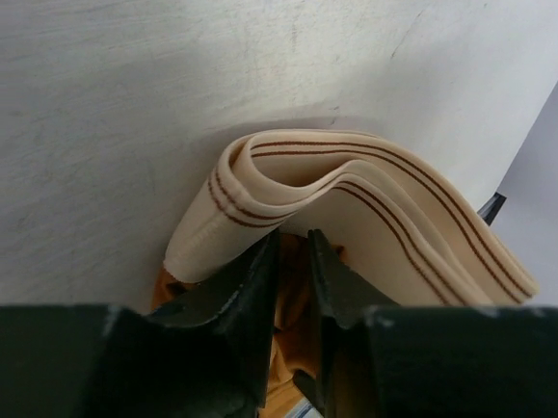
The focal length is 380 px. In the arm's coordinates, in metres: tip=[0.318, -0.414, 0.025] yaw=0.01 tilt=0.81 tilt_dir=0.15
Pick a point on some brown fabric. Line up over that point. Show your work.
Brown fabric: at (294, 352)
Spot straight below the gripper: (293, 234)
Error right in the image ≈ -0.025 m
Error up in the image ≈ -0.026 m
Image right, in the arm's axes = (cos(yaw), sin(yaw)) = (cos(0.01), sin(0.01)) = (1.000, 0.010)
Image up, in the arm's axes = (-sin(yaw), cos(yaw)) = (-0.010, 1.000)
Move = error right × image right + error up × image up = -0.025 × (1.000, 0.010) + (-0.026) × (-0.010, 1.000) = (-0.025, -0.026) m
New position = tip + move = (0.318, -0.414) + (-0.025, -0.026) = (0.293, -0.440) m
Length of the move = √((-0.025)² + (-0.026)²) = 0.036 m
Lined up already (within 0.02 m)? 0.036 ≥ 0.02, so no
